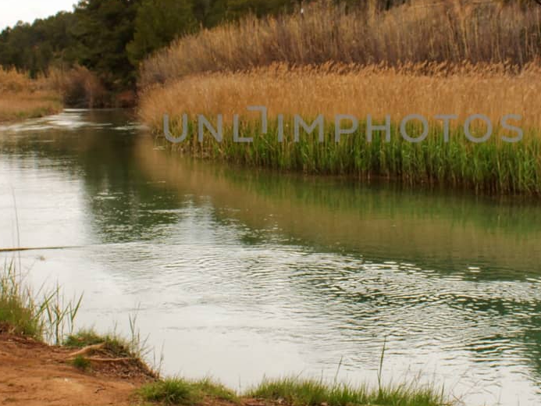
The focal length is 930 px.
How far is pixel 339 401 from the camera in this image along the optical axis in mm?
4476

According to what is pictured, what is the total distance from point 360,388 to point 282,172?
11.4 m

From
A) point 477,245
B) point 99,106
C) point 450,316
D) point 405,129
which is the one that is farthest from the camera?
point 99,106

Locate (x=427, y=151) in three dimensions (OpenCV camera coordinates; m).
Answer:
(2.32, -0.75, 13.67)

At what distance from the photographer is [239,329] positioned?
6.55 m

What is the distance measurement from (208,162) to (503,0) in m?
12.7

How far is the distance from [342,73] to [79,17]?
34.4 metres

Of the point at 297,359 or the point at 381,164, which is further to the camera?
the point at 381,164

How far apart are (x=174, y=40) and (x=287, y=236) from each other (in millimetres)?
28932

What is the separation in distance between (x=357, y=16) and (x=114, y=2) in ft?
95.2

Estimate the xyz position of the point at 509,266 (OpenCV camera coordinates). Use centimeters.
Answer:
(218, 58, 845)

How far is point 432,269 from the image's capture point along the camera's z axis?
27.5ft

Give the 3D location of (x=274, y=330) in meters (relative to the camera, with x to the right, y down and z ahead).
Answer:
(0.03, 0.87, 6.50)

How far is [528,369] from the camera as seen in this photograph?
18.3 feet

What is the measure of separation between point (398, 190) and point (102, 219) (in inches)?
170

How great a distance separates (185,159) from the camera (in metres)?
19.3

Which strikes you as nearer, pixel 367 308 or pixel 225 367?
pixel 225 367

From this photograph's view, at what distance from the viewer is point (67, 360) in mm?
5005

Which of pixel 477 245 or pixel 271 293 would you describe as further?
pixel 477 245

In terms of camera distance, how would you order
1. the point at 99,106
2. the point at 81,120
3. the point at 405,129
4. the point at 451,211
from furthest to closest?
the point at 99,106, the point at 81,120, the point at 405,129, the point at 451,211

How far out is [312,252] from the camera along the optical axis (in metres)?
9.29

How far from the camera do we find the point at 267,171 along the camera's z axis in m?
16.5

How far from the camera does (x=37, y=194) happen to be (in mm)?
13852
